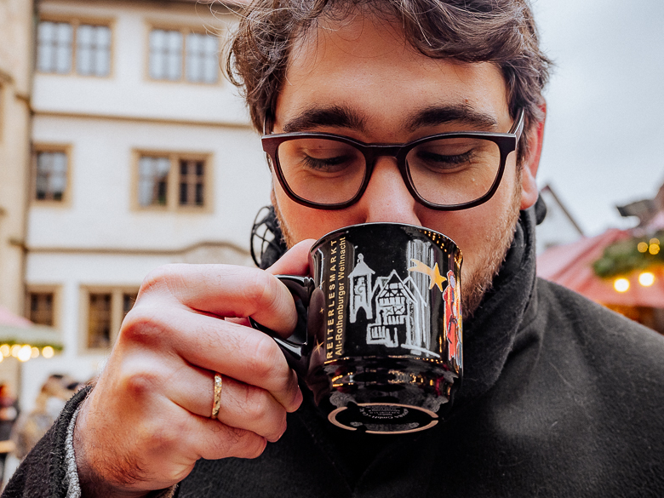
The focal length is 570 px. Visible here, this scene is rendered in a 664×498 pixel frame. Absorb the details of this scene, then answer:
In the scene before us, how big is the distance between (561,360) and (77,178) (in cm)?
1431

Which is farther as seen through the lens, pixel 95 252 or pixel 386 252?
pixel 95 252

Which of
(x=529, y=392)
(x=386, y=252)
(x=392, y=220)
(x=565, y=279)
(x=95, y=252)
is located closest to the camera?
(x=386, y=252)

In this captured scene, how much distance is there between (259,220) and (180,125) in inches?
547

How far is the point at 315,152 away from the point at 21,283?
1408 cm

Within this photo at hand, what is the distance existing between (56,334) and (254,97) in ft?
29.1

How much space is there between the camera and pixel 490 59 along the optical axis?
123 cm

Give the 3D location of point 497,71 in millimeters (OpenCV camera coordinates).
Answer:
(365, -388, 1254)

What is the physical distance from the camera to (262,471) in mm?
1235

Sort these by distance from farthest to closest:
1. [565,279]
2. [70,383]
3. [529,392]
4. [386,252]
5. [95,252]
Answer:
[95,252] > [70,383] > [565,279] > [529,392] > [386,252]

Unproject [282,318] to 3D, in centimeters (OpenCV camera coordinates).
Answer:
(-8, 11, 90)

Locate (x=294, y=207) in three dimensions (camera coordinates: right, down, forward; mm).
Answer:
(-83, -91, 1252)

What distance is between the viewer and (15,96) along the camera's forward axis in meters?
13.4

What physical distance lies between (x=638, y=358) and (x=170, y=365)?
3.70ft

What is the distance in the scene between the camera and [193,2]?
14.6 m

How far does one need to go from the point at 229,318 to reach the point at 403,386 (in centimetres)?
32

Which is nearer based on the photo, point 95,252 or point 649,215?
point 649,215

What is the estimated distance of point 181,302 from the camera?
0.86 meters

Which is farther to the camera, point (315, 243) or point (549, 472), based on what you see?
point (549, 472)

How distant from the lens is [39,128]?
553 inches

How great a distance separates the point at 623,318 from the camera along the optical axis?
5.07ft

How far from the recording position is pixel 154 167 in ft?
47.4

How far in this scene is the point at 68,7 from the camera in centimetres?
1453
